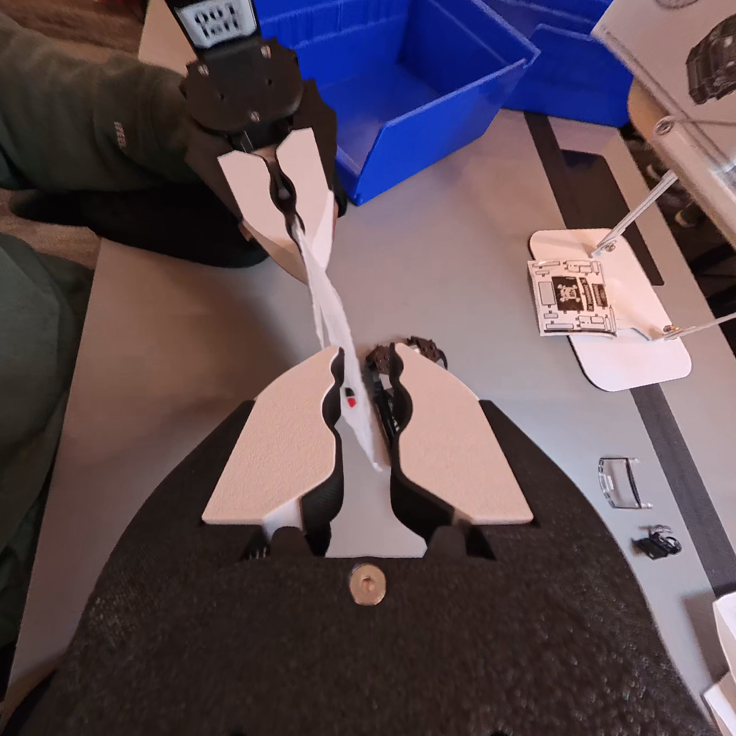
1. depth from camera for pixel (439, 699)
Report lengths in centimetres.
3.9 centimetres
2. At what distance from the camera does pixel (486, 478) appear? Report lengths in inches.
2.8 inches
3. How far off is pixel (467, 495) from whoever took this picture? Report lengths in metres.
0.067 metres
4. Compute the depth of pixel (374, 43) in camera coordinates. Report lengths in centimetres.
44.1 centimetres
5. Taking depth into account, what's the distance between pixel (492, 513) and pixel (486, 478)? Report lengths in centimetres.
0.9 centimetres
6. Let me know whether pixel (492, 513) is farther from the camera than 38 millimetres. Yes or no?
yes
